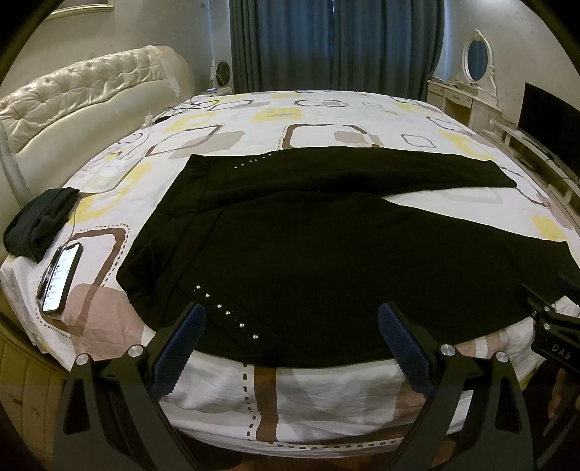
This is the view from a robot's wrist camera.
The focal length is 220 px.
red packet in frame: no
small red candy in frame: no
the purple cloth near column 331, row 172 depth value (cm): not in view
